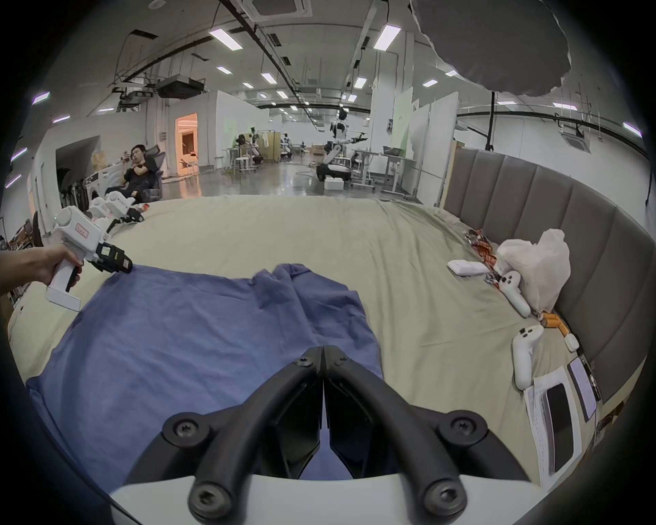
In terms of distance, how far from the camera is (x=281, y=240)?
468 mm

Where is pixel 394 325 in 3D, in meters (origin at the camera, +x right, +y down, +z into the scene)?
(0.099, 0.093, 0.270)

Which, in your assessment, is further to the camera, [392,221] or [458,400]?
[392,221]

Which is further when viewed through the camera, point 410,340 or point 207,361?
point 410,340

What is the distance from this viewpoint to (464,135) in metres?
5.17

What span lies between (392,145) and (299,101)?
4.03 meters

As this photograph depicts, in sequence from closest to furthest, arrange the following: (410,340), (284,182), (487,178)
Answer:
(410,340) < (487,178) < (284,182)

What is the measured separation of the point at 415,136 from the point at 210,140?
19.366 ft

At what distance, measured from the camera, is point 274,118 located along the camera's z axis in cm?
530.4

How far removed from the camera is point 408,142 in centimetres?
288.7

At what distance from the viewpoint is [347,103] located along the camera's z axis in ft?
16.98

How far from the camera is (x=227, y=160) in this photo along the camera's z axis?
5290 millimetres

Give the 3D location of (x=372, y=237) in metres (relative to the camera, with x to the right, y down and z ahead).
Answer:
(0.120, -0.067, 0.518)

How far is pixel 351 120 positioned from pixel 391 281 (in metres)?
6.67

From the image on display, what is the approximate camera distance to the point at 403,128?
2.91 m

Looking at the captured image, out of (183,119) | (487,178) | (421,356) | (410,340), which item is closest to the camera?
(421,356)

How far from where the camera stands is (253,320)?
25.5 cm

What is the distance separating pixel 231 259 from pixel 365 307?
29.0cm

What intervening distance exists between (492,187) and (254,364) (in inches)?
34.93

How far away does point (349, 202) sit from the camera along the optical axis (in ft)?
2.63

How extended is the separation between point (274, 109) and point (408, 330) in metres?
7.47

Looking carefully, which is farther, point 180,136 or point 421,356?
point 180,136

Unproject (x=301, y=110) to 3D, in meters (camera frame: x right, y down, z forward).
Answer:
(-0.902, -5.107, 5.218)
